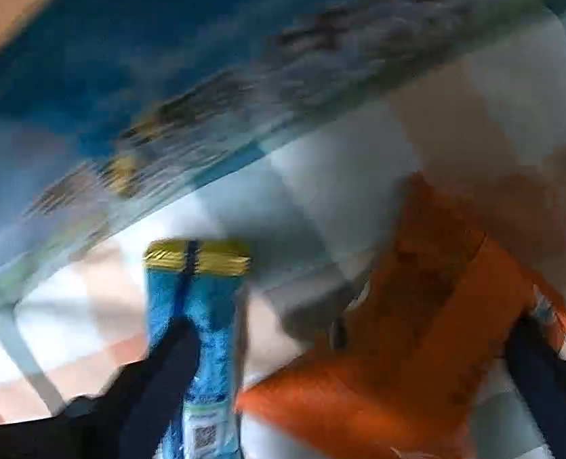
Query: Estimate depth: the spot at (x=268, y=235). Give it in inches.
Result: 5.3 inches.
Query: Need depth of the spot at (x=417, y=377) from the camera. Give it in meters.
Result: 0.097 meters.
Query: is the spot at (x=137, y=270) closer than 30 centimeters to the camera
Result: Yep.
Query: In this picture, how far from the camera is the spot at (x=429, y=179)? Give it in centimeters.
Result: 11.9 centimeters.
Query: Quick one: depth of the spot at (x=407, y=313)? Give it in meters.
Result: 0.111 meters.
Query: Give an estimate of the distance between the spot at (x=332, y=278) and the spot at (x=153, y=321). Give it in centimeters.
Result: 6.3 centimeters.
